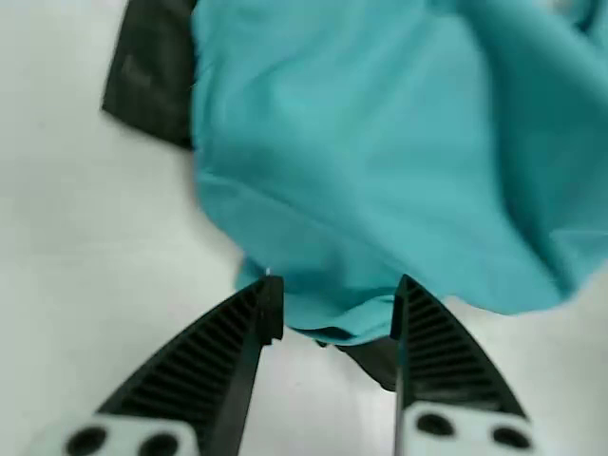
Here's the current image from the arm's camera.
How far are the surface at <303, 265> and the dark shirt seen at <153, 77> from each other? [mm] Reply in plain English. The direct distance between the surface at <303, 265> and the dark shirt seen at <153, 77> works out to 140 millimetres.
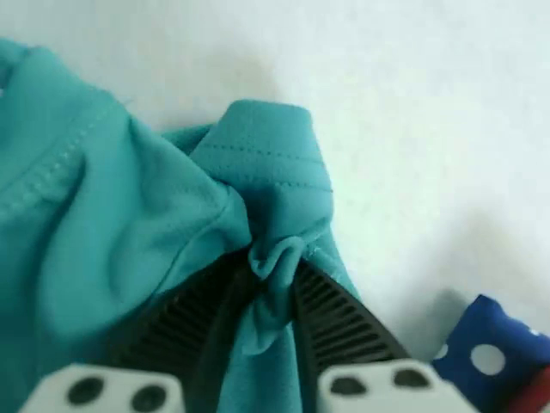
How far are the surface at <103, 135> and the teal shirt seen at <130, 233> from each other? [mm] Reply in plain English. The direct distance between the surface at <103, 135> and the teal shirt seen at <130, 233> works out to 27 millimetres.
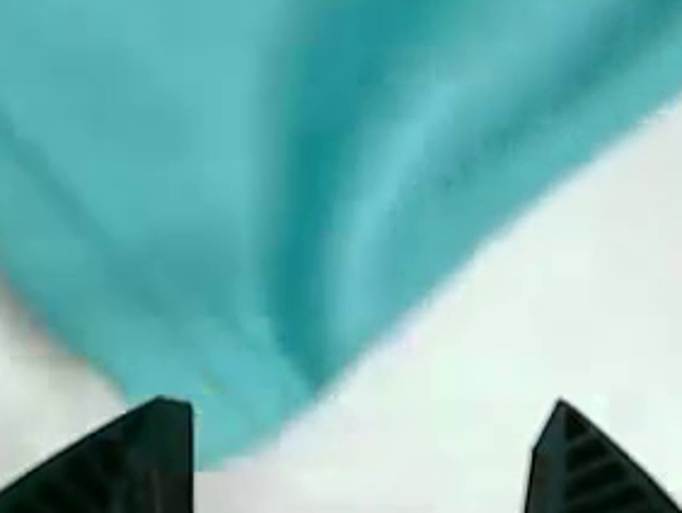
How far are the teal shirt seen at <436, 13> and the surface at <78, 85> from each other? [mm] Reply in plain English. The direct distance between the teal shirt seen at <436, 13> and the surface at <78, 85> works out to 50 millimetres.
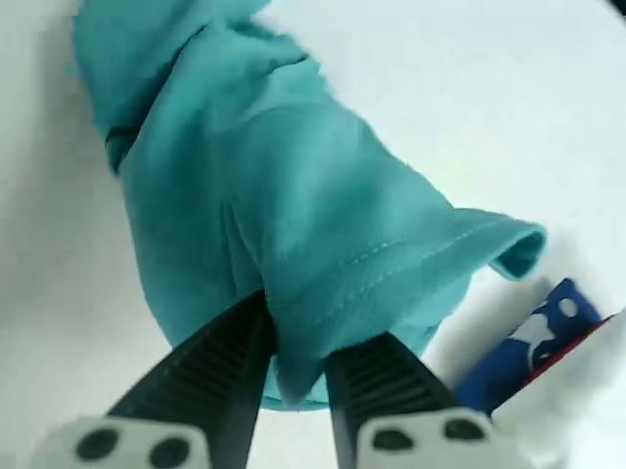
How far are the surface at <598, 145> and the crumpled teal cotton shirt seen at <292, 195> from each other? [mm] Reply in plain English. The direct distance between the surface at <598, 145> and the crumpled teal cotton shirt seen at <292, 195> works out to 276 millimetres.
